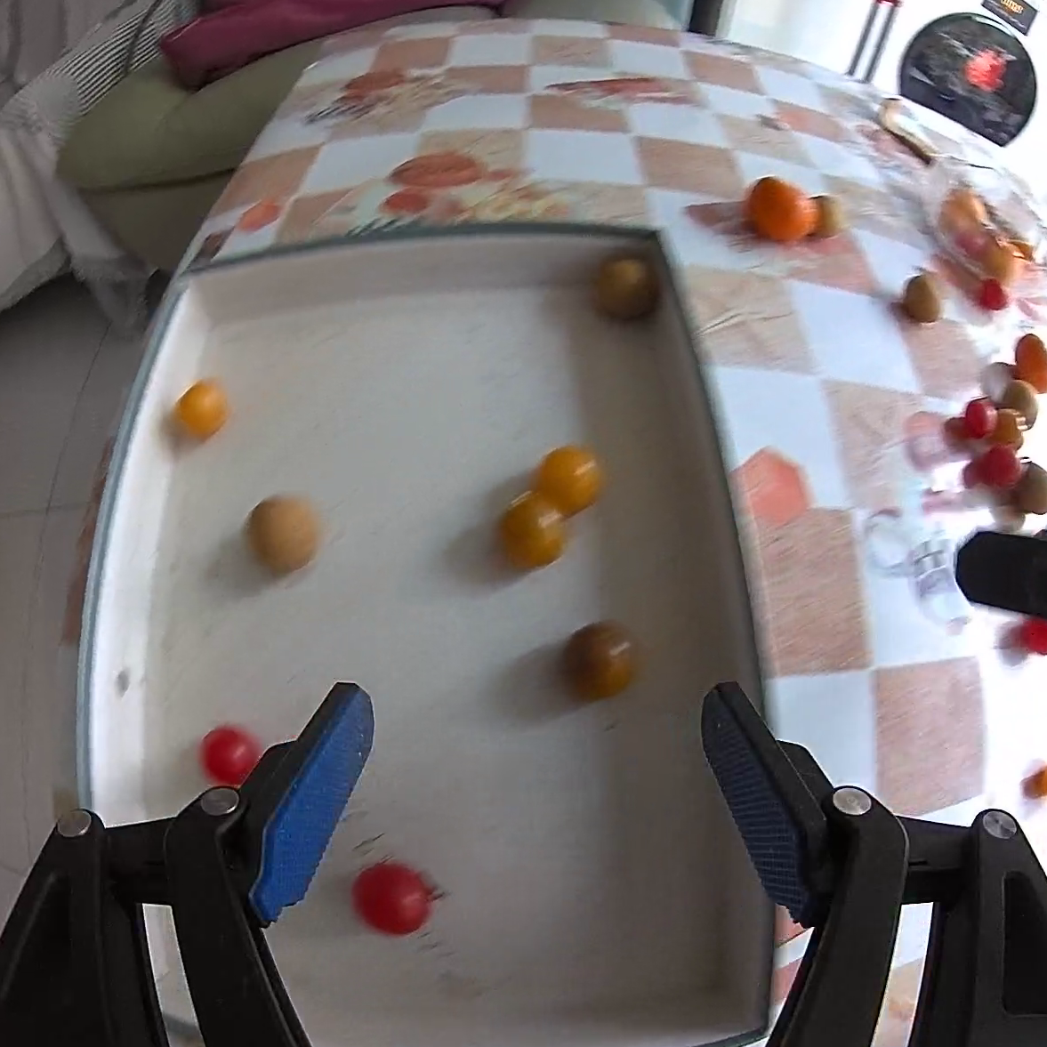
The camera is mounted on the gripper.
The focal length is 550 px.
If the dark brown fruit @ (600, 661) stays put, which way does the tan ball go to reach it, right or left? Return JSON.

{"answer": "right"}

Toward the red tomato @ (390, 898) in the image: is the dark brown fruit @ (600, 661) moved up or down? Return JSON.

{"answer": "down"}

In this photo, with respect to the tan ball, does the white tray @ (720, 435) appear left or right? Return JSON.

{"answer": "right"}

